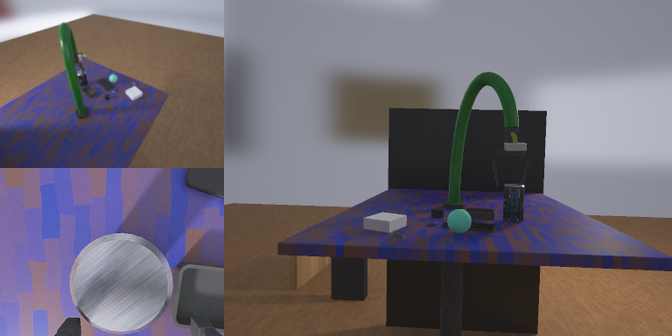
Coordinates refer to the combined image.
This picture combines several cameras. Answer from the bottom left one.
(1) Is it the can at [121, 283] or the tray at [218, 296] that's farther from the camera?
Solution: tray
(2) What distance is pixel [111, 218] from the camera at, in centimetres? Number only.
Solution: 23
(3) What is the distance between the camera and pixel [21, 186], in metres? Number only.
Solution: 0.24
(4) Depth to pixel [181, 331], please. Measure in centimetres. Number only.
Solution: 23
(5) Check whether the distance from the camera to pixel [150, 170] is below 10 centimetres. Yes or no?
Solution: no
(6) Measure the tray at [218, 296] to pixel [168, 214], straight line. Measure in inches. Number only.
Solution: 5
